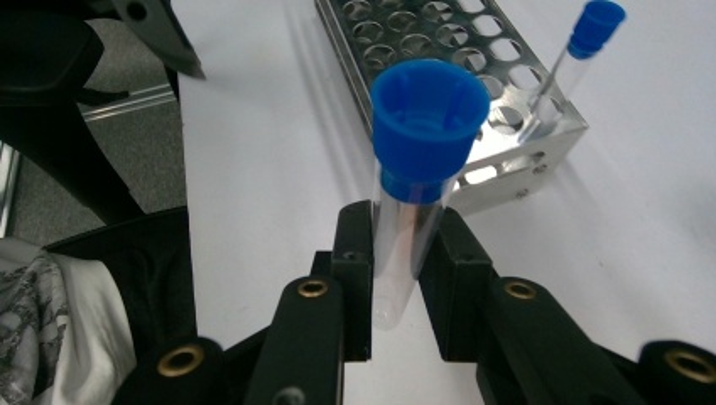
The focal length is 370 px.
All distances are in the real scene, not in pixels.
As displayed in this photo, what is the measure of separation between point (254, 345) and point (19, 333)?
330 millimetres

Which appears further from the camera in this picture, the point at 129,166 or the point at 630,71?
the point at 129,166

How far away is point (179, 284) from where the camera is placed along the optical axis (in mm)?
360

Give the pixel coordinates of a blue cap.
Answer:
[426, 127]

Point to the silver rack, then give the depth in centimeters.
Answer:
[456,51], 21.8 centimeters

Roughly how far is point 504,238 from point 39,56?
38.2 cm

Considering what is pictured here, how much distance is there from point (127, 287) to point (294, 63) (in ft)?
0.88

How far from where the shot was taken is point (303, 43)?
338 millimetres

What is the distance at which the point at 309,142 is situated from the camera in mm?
289

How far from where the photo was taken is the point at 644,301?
0.715 feet

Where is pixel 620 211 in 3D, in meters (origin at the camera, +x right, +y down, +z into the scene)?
(0.175, 0.006, 0.243)

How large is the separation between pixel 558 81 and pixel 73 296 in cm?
41.6

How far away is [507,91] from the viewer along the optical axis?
7.96 inches

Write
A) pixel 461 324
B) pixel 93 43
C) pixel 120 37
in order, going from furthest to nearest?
pixel 120 37
pixel 93 43
pixel 461 324

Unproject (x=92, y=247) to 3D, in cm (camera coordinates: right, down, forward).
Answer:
(-33.5, 5.7, 46.0)

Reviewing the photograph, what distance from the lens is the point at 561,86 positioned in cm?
18.3

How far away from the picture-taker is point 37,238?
103.9cm

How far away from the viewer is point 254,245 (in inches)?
10.03

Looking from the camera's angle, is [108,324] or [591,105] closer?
[591,105]
